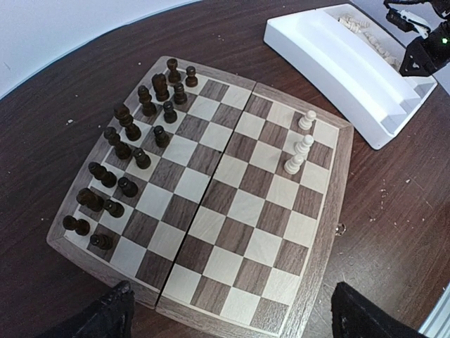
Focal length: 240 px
The image puts the pawn at (x=191, y=80) at a depth of 276 mm.
The off-center distance of the white three-compartment tray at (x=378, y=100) from the gripper centerline is 241 mm to the right.
The gripper, to aim squarely at the pawn at (x=191, y=80), must move in the image up.
With the gripper as reference, the pawn at (x=191, y=80) sits to the left.
The approach-axis offset between the TCP and the white three-compartment tray is 292 mm.
The vertical component of the white three-compartment tray's offset from the gripper axis, in the wrist image, is 66 mm up.
